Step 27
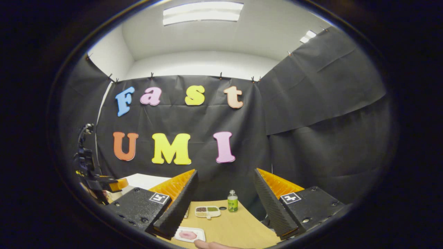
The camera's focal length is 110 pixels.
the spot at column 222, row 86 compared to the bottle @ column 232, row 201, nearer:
the bottle @ column 232, row 201
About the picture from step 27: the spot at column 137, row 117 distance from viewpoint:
83.0 cm
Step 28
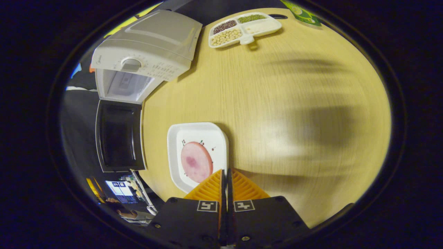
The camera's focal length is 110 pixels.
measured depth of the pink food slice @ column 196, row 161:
17.2 cm
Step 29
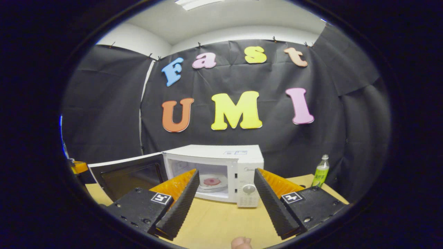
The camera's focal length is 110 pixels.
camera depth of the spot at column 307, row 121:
57.4 cm
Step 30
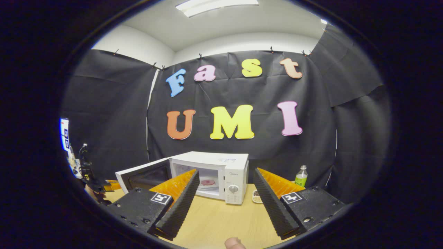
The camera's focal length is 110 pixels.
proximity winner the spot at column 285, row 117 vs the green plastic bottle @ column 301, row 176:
the green plastic bottle @ column 301, row 176
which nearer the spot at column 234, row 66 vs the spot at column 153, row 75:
the spot at column 234, row 66
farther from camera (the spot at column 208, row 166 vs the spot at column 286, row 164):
the spot at column 286, row 164
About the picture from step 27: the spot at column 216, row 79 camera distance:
112.6 cm
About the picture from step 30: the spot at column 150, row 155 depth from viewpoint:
100.4 cm
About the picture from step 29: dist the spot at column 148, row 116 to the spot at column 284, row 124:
115.8 cm
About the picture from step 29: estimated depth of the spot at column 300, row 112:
59.9 cm
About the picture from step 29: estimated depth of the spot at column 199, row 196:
40.7 cm
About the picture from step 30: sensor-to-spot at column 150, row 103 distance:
105.8 cm
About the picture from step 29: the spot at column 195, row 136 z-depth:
81.2 cm
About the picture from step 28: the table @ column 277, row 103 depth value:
11.6 cm
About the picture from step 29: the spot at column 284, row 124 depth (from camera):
63.0 cm
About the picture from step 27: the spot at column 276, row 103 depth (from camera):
89.4 cm
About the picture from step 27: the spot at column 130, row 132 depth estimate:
77.5 cm
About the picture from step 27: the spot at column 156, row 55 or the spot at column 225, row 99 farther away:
the spot at column 156, row 55
